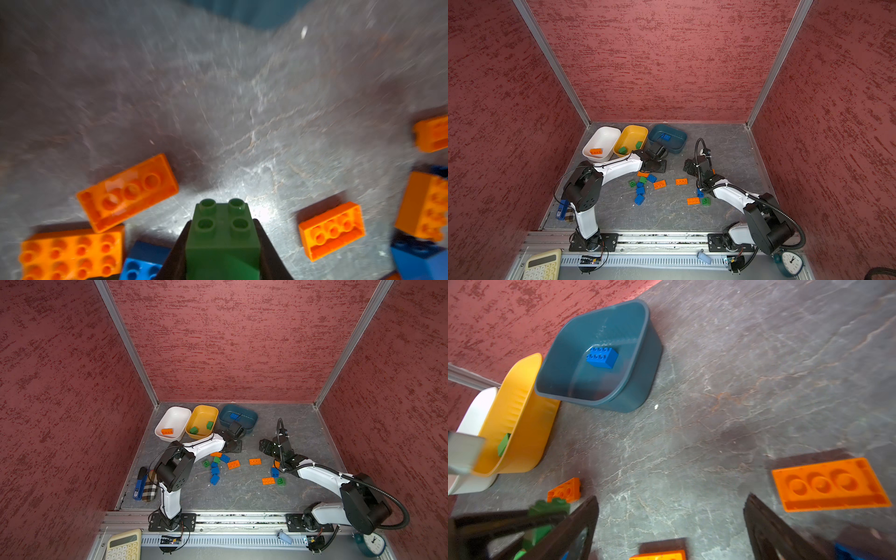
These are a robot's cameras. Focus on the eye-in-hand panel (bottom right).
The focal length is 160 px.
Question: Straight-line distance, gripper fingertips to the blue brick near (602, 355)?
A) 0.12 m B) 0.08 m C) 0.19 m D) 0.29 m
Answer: D

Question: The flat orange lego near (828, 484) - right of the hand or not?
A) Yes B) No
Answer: A

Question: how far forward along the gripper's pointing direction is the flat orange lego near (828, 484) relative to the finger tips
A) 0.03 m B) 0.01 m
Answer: A

